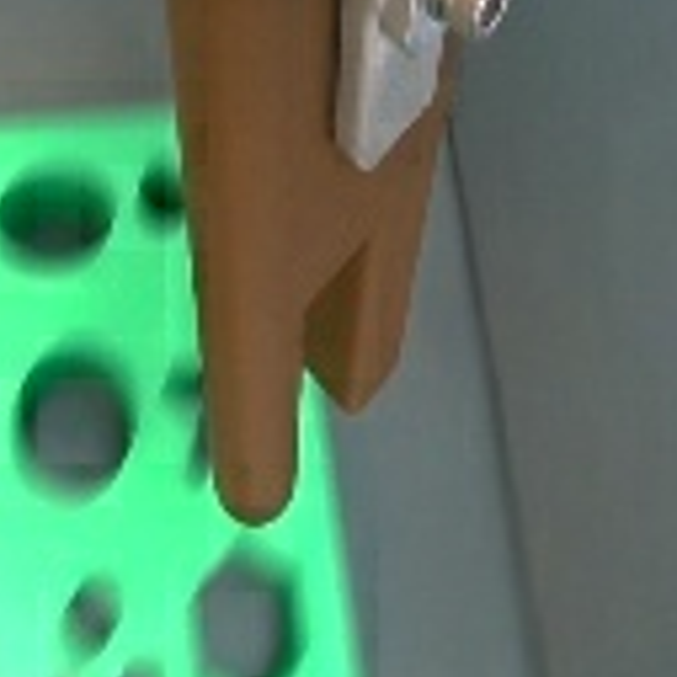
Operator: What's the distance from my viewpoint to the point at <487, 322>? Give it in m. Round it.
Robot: The point at <487, 322> sits about 0.48m away.
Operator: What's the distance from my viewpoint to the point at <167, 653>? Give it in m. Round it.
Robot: The point at <167, 653> sits about 0.36m away.
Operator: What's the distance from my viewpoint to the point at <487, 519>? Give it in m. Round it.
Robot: The point at <487, 519> sits about 0.46m away.
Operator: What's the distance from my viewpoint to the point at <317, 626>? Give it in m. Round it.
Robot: The point at <317, 626> sits about 0.38m away.
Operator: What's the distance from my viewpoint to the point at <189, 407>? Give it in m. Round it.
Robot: The point at <189, 407> sits about 0.38m away.
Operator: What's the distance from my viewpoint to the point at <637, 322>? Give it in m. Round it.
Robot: The point at <637, 322> sits about 0.43m away.
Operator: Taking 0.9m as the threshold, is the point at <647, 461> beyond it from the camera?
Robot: Nope
